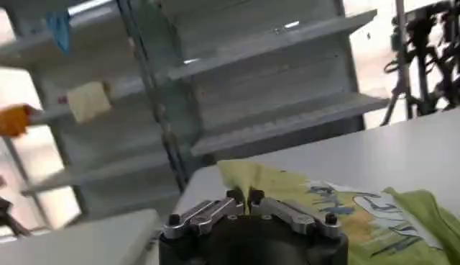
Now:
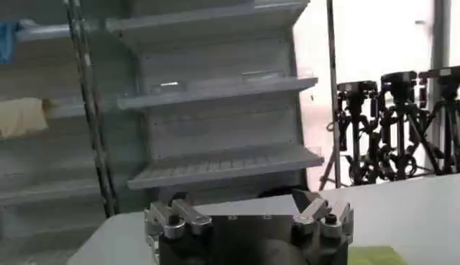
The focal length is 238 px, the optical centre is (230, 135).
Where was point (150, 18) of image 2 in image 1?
out of view
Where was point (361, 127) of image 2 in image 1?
[429, 60]
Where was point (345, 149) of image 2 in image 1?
[409, 88]
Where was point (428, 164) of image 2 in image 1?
out of view
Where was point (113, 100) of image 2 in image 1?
[165, 72]
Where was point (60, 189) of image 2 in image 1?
[132, 163]
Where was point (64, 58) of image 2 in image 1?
[108, 43]
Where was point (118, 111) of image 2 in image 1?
[171, 82]
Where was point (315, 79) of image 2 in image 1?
[374, 12]
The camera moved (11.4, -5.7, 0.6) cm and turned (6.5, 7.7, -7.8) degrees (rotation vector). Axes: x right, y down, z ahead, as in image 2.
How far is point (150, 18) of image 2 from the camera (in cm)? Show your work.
Match in image 1: out of view, so can't triangulate
Depth by eye ≈ 102.3 cm
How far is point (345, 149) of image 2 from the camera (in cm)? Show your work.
Match in image 1: (409, 88)
Lens distortion: small
With the camera's turn undone = (409, 88) rotated by (-6.5, -7.7, 7.8) degrees = (364, 139)
Parallax in x = 364 - 345 = 19 px
Pixels from centre = 364 - 230 = 134 px
Depth = (focal length * move right - pixels from centre * move ahead) / parallax = (238 * 11.4 - 134 * 0.6) / 19 = (2713.2 - 80.4) / 19 = 2632.8 / 19 = 138.6 cm
